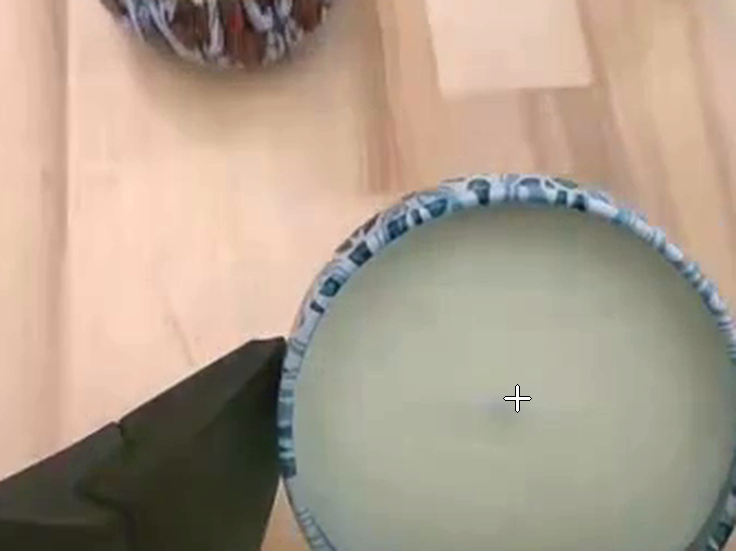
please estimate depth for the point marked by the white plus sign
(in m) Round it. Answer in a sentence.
That's 0.09 m.
